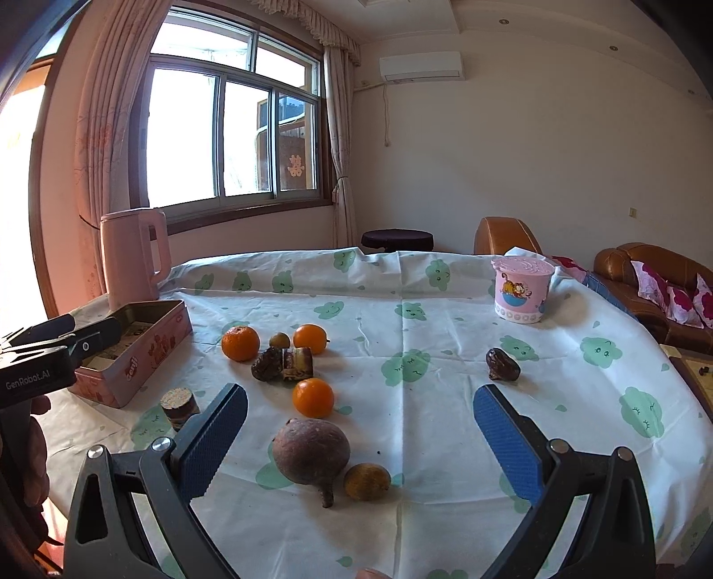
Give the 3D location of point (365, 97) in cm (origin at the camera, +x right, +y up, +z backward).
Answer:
(5.7, 212.5, -218.5)

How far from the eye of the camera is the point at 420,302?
45.0 centimetres

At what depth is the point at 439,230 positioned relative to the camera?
2450 millimetres

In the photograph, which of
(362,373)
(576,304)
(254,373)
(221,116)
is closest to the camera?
(254,373)

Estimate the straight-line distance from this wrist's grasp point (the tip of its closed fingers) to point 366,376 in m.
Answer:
0.148

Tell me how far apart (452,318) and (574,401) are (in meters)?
0.220

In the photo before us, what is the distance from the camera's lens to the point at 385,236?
2.180m

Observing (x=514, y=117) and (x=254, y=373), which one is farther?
(x=514, y=117)

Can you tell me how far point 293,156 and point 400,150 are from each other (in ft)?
3.338

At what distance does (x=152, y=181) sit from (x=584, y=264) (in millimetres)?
3357

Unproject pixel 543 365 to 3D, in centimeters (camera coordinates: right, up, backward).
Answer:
(21.7, -6.9, -26.5)

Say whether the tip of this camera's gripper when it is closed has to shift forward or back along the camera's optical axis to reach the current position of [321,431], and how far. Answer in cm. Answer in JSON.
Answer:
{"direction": "forward", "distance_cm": 2.5}

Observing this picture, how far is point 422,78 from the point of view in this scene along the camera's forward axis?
187.3cm

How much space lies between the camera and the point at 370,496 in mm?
139

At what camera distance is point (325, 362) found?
29.8 centimetres

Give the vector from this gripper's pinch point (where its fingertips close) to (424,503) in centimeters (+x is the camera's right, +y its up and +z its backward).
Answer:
(4.1, -9.1, -1.1)

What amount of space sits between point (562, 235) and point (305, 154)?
2481 millimetres

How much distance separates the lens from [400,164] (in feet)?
7.709

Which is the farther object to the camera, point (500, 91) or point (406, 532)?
point (500, 91)

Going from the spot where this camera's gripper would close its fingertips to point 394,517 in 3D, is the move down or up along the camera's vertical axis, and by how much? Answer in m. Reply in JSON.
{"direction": "down", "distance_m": 0.095}

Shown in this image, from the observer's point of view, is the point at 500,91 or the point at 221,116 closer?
the point at 221,116

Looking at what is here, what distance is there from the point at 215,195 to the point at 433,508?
1.783 metres

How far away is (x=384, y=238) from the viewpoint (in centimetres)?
214.8

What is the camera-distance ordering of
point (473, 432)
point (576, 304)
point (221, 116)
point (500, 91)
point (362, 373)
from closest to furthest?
point (473, 432) < point (362, 373) < point (576, 304) < point (221, 116) < point (500, 91)

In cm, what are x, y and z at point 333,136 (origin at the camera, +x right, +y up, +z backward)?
(-23.3, 152.2, -210.5)

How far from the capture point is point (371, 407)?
23.2cm

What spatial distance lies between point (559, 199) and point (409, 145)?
149.7cm
